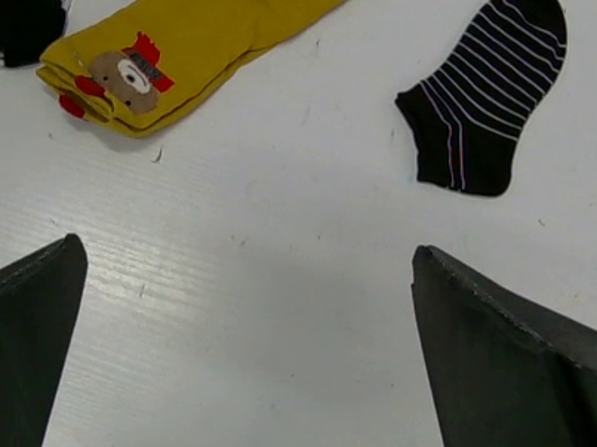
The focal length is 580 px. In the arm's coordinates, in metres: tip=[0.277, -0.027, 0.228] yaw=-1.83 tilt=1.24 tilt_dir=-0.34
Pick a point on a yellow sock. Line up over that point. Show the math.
Yellow sock: pixel (135, 71)
Spot straight below the gripper: (183, 335)
Offset right in the picture ~ -0.042 m
Offset up in the picture ~ 0.168 m
Picture right, in the arm's axes = (cos(yaw), sin(yaw)) = (cos(-1.83), sin(-1.83)) = (-0.256, -0.967)
Picture up, in the arm's axes = (-sin(yaw), cos(yaw)) = (0.967, -0.256)
Move = offset right * picture right + offset up * picture up = -0.042 * (-0.256, -0.967) + 0.168 * (0.967, -0.256) = (0.173, -0.002) m
Goal = tip + move = (0.277, -0.027) + (0.173, -0.002) = (0.450, -0.029) m
Length of the move = sqrt(0.173**2 + (-0.002)**2) = 0.173 m
Lined up before moving (within 0.02 m)? 0.173 >= 0.02, so no
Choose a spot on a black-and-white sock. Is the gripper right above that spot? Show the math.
Black-and-white sock: pixel (468, 113)
Spot straight below the gripper: (183, 335)
Offset right in the picture ~ 0.200 m
Offset up in the picture ~ 0.166 m
Picture right, in the arm's axes = (cos(yaw), sin(yaw)) = (cos(-1.83), sin(-1.83)) = (-0.256, -0.967)
Picture up, in the arm's axes = (-sin(yaw), cos(yaw)) = (0.967, -0.256)
Move = offset right * picture right + offset up * picture up = 0.200 * (-0.256, -0.967) + 0.166 * (0.967, -0.256) = (0.109, -0.236) m
Goal = tip + move = (0.277, -0.027) + (0.109, -0.236) = (0.386, -0.263) m
Length of the move = sqrt(0.109**2 + (-0.236)**2) = 0.260 m
Lined up (within 0.02 m)? 0.260 >= 0.02, so no
